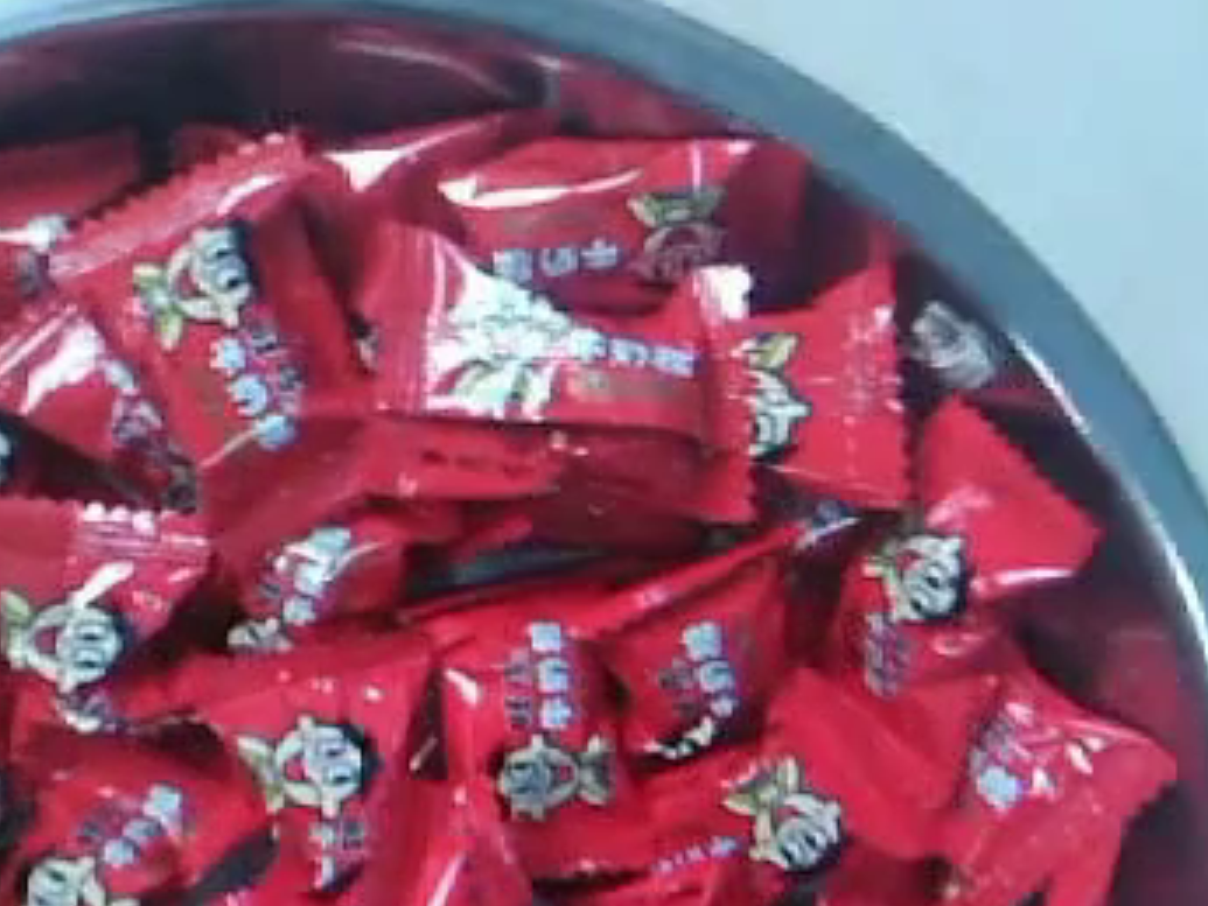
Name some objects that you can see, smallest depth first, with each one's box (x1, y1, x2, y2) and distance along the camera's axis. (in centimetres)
1. red wrapped candy: [53, 140, 361, 563]; 18.9 cm
2. red wrapped candy: [364, 224, 714, 444]; 19.2 cm
3. red wrapped candy: [434, 136, 805, 311]; 19.4 cm
4. red wrapped candy: [693, 262, 910, 507]; 19.7 cm
5. red wrapped candy: [840, 402, 1096, 696]; 19.8 cm
6. red wrapped candy: [186, 637, 431, 889]; 20.8 cm
7. red wrapped candy: [942, 665, 1173, 906]; 21.0 cm
8. red wrapped candy: [592, 535, 788, 766]; 21.1 cm
9. red wrapped candy: [431, 595, 648, 878]; 21.3 cm

